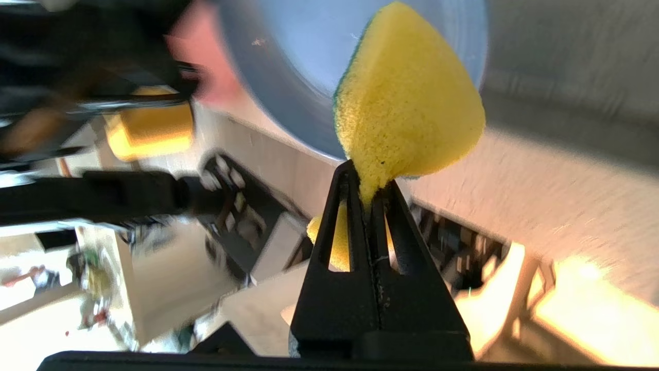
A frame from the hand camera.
Please compute the straight-line distance between the spot at pixel (282, 218) and the spot at pixel (488, 274). Give it in inches. Number only. Answer: 31.8
What's the as-the-crow-flies distance from the spot at pixel (589, 249) to the spot at pixel (598, 214) (inches)? Number only. Answer: 1.3
Looking at this photo, what's the depth of the spot at pixel (488, 274) (inches)? Number only. Answer: 41.8
What's the camera depth reading for the spot at pixel (617, 343) (inches)? Number only. Answer: 40.9
Give me the direct distance from the spot at pixel (186, 122) to the spot at pixel (617, 343). Give it in inches. Number only. Answer: 95.1
Find out if the spot at pixel (589, 249) is farther than 5.6 in from the camera Answer: Yes
The spot at pixel (115, 276) or the spot at pixel (282, 218): which one is nearer the camera? Answer: spot at pixel (282, 218)
